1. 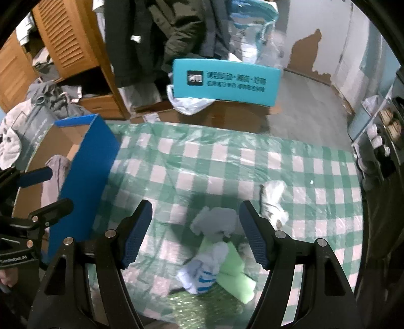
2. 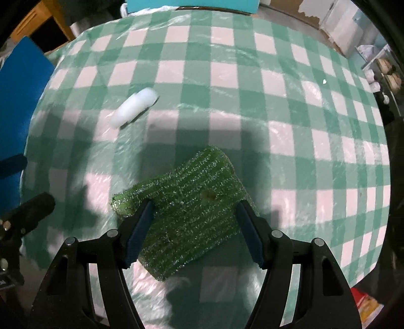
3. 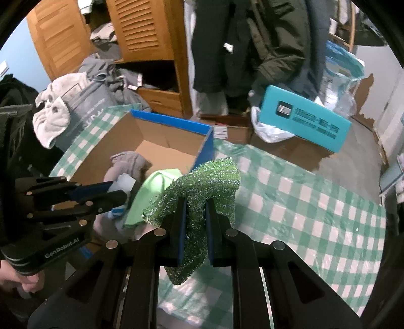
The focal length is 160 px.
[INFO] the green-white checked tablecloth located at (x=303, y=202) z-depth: 11.2 in.
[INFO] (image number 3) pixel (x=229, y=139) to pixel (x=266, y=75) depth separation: 14.2 in.
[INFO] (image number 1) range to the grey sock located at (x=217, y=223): 10.2 in.
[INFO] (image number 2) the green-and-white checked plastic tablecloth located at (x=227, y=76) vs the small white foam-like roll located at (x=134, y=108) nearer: The small white foam-like roll.
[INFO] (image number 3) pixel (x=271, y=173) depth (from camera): 12.7 in.
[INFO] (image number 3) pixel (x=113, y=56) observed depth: 30.9 in.
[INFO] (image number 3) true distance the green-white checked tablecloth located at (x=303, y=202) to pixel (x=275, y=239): 4.2 in.
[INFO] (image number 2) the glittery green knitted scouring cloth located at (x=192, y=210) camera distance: 4.5 in.
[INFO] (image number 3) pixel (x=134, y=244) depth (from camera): 2.8 in.
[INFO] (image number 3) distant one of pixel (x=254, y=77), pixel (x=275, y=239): Pixel (x=254, y=77).
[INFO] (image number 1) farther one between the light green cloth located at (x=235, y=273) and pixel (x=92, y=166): Pixel (x=92, y=166).
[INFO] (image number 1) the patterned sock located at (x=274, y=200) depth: 9.1 in.
